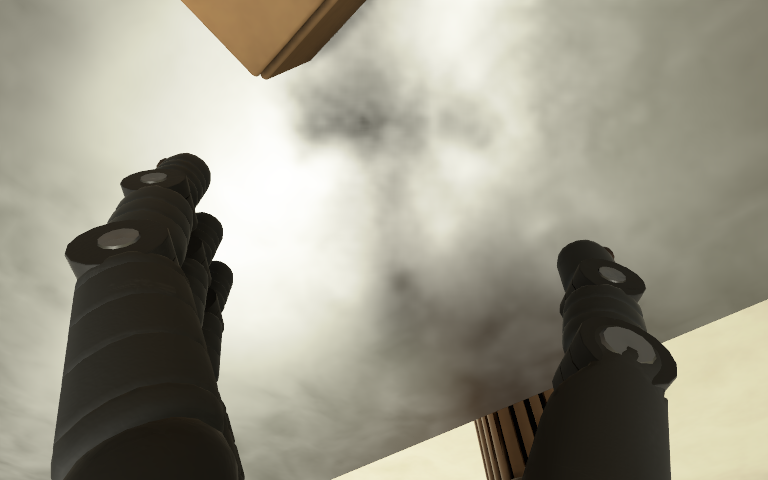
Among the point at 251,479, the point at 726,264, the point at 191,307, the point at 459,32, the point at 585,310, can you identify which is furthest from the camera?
the point at 251,479

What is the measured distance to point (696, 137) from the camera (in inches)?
7.38

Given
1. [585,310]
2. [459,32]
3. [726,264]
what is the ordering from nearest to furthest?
[585,310] < [459,32] < [726,264]

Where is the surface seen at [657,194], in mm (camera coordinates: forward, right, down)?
(206, 164, -27)

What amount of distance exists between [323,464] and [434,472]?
191.5 cm

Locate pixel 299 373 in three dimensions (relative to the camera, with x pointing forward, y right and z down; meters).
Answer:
(0.304, -0.075, 0.118)

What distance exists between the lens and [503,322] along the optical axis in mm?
265

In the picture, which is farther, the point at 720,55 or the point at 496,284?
the point at 496,284

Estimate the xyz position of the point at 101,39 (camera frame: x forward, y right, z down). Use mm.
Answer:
(169, -139, -99)

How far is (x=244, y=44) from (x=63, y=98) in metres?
0.155

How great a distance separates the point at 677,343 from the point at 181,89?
1783mm

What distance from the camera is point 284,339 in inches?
11.06

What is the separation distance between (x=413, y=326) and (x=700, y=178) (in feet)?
0.668

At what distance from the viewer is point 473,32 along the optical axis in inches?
6.46

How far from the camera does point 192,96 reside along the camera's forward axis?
0.182 m

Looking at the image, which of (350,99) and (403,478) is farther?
(403,478)

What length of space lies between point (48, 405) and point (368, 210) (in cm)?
39.0

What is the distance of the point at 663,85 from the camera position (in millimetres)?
174

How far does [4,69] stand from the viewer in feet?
0.583

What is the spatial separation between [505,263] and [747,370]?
1.925 metres

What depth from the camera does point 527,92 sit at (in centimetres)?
17.7

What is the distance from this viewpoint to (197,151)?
19.8 cm

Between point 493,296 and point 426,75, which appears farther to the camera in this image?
point 493,296
